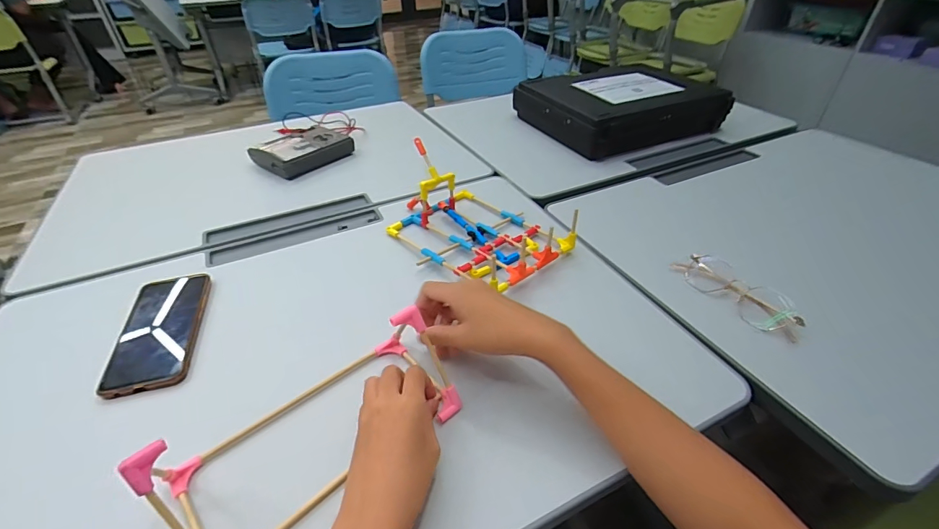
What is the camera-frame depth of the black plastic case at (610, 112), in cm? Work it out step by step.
Opposite edges: (525, 123), (732, 92)
Actual span across the view ≈ 45.2 cm
Span in the image = √((732 − 525)² + (123 − 92)²) = 209 px
Focal length ≈ 430 px
Distance from the camera = focal length × actual span / span in the image = 430 × 45.2 / 209 = 93.0 cm
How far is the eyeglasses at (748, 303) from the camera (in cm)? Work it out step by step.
Opposite edges: (671, 264), (798, 338)
Actual span across the view ≈ 17.6 cm
Span in the image = √((798 − 671)² + (338 − 264)²) = 147 px
Distance from the camera = focal length × actual span / span in the image = 430 × 17.6 / 147 = 51.5 cm
